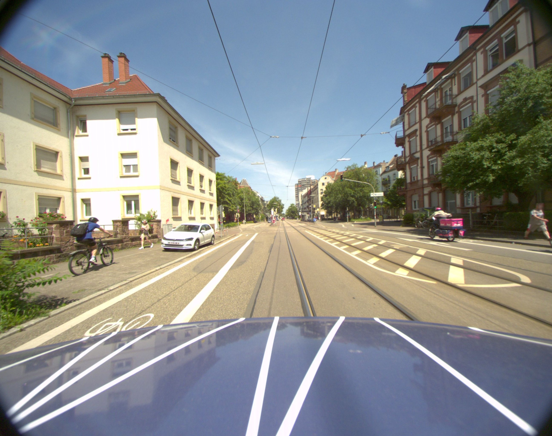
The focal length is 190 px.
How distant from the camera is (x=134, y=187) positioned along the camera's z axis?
44.8ft

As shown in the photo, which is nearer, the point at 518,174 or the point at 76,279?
the point at 76,279

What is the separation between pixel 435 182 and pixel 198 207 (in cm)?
2544

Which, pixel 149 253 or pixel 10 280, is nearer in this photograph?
pixel 10 280

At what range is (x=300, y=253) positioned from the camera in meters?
8.55

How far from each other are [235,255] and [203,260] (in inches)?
55.8

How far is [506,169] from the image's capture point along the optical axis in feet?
32.0

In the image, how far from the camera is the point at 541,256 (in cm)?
618

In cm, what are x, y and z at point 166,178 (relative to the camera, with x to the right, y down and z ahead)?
(-830, -314, 1456)

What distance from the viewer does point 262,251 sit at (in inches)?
384

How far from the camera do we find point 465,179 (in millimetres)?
11297

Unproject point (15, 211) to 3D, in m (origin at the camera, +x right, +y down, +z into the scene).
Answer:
(-14.31, -0.45, 10.59)

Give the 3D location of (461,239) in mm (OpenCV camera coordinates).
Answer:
(8334, 880, 8776)

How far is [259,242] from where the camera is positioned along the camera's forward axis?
44.2ft

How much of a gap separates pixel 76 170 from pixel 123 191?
370 cm

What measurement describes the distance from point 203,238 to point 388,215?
202 feet

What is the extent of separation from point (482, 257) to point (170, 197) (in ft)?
57.6

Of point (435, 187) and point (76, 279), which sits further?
point (435, 187)

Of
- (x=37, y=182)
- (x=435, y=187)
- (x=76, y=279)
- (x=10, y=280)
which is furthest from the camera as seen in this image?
(x=435, y=187)

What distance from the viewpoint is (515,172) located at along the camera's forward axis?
30.2ft

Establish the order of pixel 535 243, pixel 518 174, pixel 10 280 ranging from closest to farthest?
pixel 10 280 < pixel 535 243 < pixel 518 174

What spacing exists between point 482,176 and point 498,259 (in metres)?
6.80

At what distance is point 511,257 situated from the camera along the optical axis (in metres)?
6.23
